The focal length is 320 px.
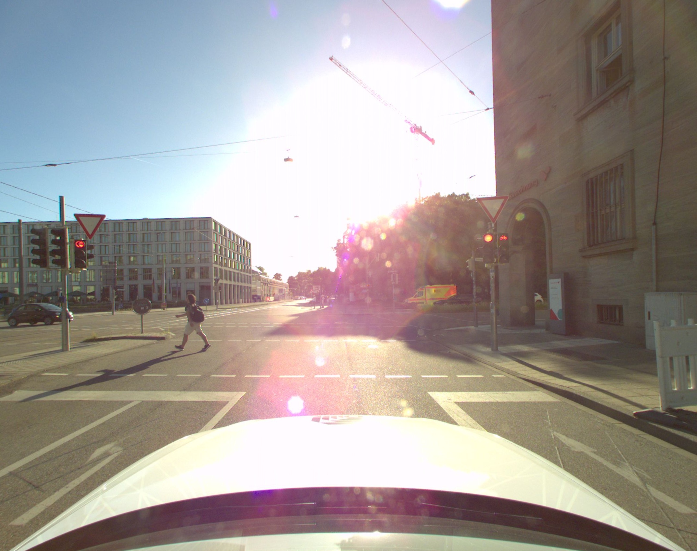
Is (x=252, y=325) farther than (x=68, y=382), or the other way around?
(x=252, y=325)

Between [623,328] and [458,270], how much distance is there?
35999 mm

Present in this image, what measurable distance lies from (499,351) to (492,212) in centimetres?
370

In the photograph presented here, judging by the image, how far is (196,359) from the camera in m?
7.58

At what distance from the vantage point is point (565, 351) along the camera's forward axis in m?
7.91

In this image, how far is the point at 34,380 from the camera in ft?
18.2

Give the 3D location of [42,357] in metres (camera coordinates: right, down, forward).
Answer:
(-7.81, 2.07, 7.54)

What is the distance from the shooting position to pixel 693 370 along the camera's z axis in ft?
12.5

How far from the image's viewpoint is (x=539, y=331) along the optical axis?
1114 centimetres

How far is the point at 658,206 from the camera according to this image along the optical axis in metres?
7.72

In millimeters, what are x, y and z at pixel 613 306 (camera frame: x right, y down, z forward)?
(7159, 856, 8901)

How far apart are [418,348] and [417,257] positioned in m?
33.4

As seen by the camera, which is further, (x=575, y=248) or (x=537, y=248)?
(x=537, y=248)

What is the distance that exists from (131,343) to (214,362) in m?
4.60

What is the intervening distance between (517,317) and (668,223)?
274 inches

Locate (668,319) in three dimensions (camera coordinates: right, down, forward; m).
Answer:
(3.74, 0.52, 3.88)

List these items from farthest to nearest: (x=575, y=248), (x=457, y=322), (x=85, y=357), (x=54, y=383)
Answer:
1. (x=457, y=322)
2. (x=575, y=248)
3. (x=85, y=357)
4. (x=54, y=383)

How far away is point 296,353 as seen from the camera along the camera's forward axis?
8.59m

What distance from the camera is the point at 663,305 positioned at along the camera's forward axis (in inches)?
284

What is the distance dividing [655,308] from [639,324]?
90cm

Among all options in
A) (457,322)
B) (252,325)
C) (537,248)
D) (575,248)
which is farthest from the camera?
(457,322)

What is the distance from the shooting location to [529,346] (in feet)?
28.9

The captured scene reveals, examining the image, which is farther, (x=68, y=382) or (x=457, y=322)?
(x=457, y=322)
